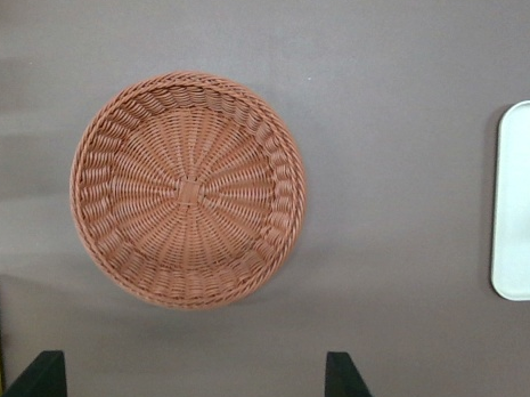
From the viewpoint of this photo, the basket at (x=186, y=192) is 58.6 centimetres away.
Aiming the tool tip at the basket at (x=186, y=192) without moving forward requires 4.6 centimetres left and 1.4 centimetres up.
